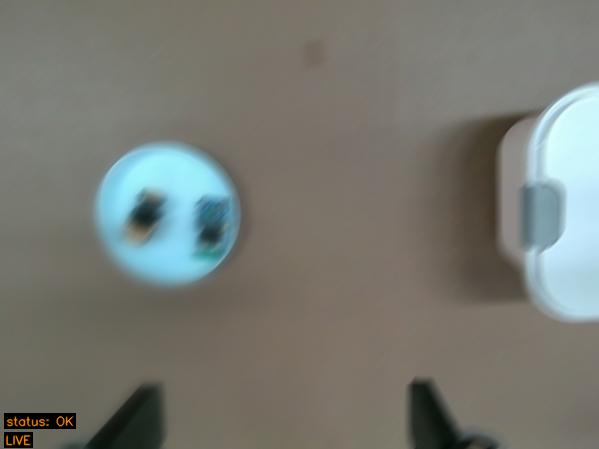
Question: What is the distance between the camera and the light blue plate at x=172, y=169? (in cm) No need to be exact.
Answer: That's 56 centimeters.

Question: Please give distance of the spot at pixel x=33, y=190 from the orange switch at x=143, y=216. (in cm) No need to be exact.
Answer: It comes to 17 centimeters.

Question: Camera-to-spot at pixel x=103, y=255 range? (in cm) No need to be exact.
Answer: Depth: 58 centimeters.

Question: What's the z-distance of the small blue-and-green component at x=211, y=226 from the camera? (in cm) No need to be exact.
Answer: Approximately 54 centimeters.

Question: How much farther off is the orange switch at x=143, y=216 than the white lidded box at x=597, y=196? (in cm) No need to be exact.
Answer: About 15 centimeters.

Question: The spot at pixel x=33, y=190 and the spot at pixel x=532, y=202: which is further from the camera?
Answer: It would be the spot at pixel x=33, y=190.

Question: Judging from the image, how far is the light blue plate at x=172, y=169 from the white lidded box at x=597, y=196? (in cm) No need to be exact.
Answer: My estimate is 48 centimeters.

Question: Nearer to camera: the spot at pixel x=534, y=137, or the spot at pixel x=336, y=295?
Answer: It looks like the spot at pixel x=534, y=137 is nearer.

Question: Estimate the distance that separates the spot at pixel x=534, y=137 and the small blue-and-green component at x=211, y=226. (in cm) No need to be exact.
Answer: Roughly 38 centimeters in a straight line.

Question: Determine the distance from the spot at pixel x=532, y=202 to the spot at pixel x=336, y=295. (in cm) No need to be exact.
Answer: Looks like 28 centimeters.

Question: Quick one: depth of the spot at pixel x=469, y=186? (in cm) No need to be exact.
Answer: It's roughly 55 centimeters from the lens.

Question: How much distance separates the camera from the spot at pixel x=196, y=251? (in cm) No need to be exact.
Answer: Looks like 56 centimeters.

